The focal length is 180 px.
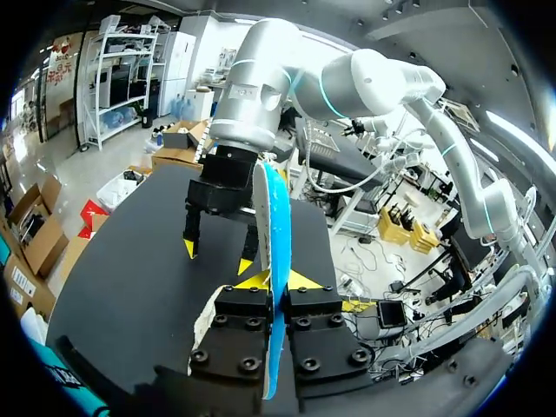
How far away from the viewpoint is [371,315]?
0.868 meters

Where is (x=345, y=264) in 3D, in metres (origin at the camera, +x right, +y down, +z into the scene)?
(0.597, 0.554, 1.536)

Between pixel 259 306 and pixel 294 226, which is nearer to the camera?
pixel 259 306

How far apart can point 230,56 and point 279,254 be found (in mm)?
5137

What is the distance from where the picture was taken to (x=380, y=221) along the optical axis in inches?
80.79

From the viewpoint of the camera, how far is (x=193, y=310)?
30.1 cm

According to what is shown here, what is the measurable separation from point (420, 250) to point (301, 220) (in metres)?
2.510

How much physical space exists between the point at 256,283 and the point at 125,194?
1.432 meters

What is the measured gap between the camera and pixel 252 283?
95mm

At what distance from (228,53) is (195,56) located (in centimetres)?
90.5

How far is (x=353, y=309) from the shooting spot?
113.8 centimetres

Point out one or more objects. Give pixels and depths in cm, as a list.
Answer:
- insole (276, 235): 9.1 cm

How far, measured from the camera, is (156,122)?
269.1 cm

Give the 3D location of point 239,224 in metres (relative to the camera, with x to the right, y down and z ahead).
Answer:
(-0.118, 0.061, 0.527)

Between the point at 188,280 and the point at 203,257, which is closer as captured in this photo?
the point at 188,280

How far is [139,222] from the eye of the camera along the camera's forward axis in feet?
1.327

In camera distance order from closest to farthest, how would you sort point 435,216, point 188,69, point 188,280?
1. point 188,280
2. point 188,69
3. point 435,216

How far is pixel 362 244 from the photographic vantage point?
71.24 inches
